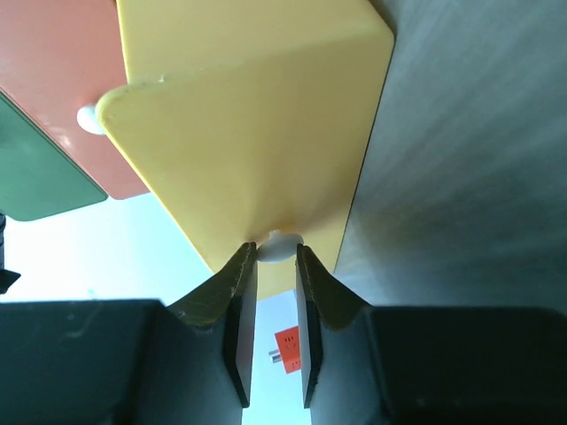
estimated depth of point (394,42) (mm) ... 82
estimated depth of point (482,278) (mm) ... 76
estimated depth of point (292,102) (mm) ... 84
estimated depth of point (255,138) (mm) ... 92
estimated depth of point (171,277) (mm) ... 809
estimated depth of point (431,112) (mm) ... 77
